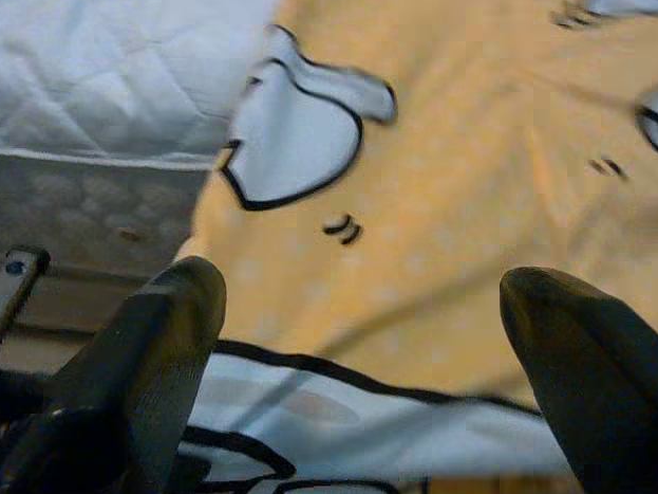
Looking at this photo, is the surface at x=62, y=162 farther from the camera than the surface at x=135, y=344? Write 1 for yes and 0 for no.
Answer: 1
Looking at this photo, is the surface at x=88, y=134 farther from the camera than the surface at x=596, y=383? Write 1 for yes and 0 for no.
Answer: 1
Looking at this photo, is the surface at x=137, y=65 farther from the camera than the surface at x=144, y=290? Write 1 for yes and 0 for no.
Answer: 1
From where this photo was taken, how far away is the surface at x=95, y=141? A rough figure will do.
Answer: 31 centimetres
